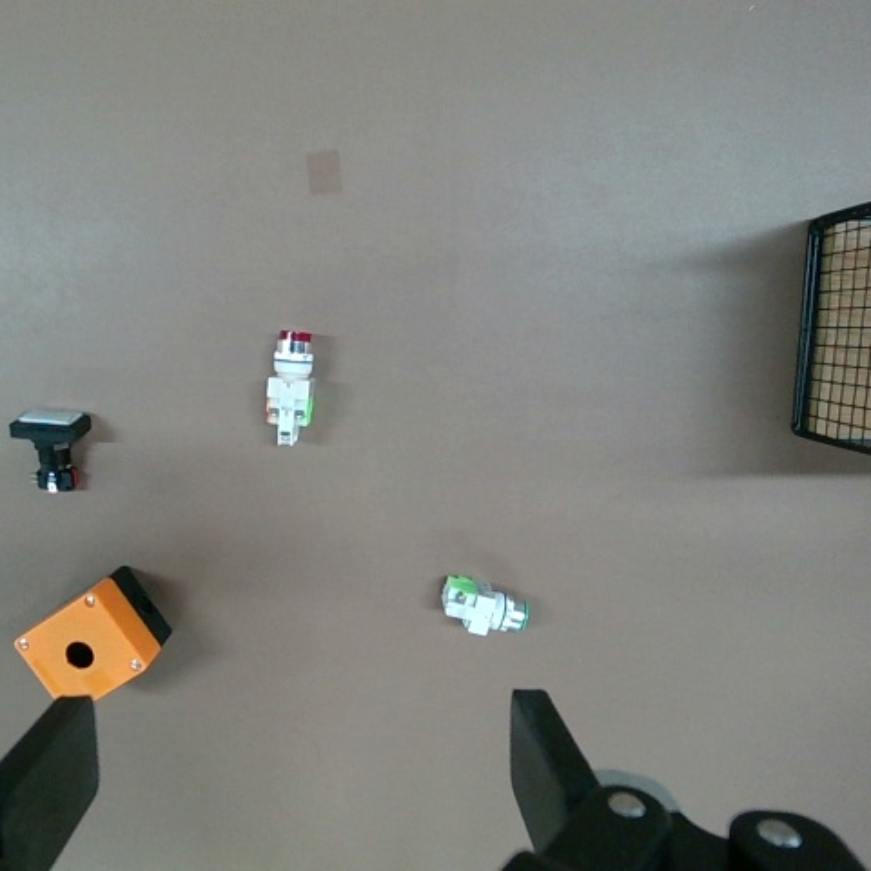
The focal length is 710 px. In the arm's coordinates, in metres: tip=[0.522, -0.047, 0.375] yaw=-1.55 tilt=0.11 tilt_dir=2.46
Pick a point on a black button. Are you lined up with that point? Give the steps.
Black button: at (53, 449)
Going straight down, the gripper lands at: (374, 438)
Error right in the image ~ -0.243 m
Error up in the image ~ -0.001 m
Image right, in the arm's axes = (cos(yaw), sin(yaw)) = (cos(-1.55), sin(-1.55)) = (0.021, -1.000)
Image up, in the arm's axes = (-sin(yaw), cos(yaw)) = (1.000, 0.021)
Move = error right * image right + error up * image up = -0.243 * (0.021, -1.000) + (-0.001) * (1.000, 0.021) = (-0.006, 0.243) m
Target = tip + move = (0.522, -0.047) + (-0.006, 0.243) = (0.516, 0.196) m
Distance to move = sqrt((-0.006)**2 + 0.243**2) = 0.243 m
Lined up (within 0.02 m)? 0.243 >= 0.02, so no
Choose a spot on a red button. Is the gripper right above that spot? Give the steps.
Red button: at (291, 385)
Going straight down, the gripper lands at: (374, 438)
Error right in the image ~ -0.057 m
Error up in the image ~ 0.045 m
Image right, in the arm's axes = (cos(yaw), sin(yaw)) = (cos(-1.55), sin(-1.55)) = (0.021, -1.000)
Image up, in the arm's axes = (-sin(yaw), cos(yaw)) = (1.000, 0.021)
Move = error right * image right + error up * image up = -0.057 * (0.021, -1.000) + 0.045 * (1.000, 0.021) = (0.044, 0.058) m
Target = tip + move = (0.522, -0.047) + (0.044, 0.058) = (0.566, 0.011) m
Distance to move = sqrt(0.044**2 + 0.058**2) = 0.073 m
Lined up (within 0.02 m)? 0.073 >= 0.02, so no
